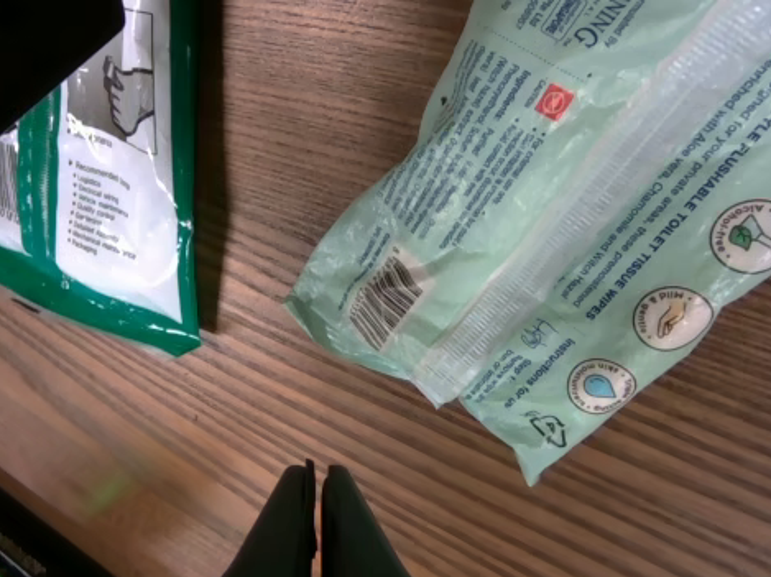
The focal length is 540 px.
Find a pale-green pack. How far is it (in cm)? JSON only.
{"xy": [586, 214], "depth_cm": 10.1}
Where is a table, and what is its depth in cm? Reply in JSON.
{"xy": [240, 436], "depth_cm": 20.7}
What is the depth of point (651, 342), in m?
0.101
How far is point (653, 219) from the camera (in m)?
0.097
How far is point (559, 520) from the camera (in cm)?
15.1
